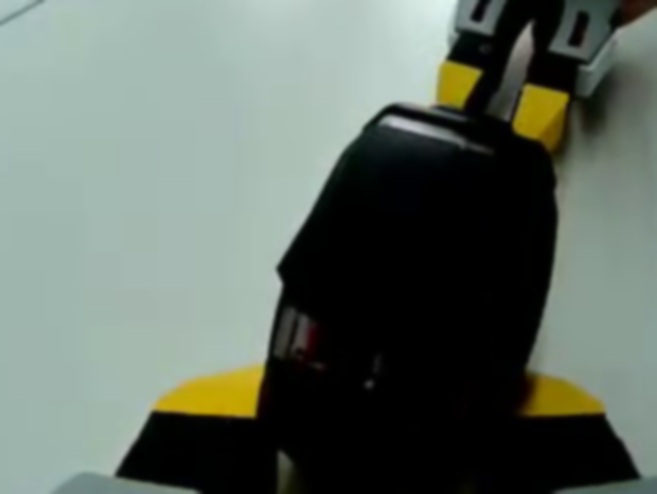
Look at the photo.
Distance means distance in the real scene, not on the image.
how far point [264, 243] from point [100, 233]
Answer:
about 63 mm
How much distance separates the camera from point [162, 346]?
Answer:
about 146 mm
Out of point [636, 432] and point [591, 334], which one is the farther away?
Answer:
point [591, 334]
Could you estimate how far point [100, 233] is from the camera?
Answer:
about 172 mm
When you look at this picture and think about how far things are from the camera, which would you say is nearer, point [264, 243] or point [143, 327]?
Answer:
point [143, 327]
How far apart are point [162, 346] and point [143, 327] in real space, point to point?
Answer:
about 9 mm
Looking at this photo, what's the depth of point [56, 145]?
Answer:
about 201 mm
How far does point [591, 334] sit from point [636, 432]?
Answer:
about 40 mm
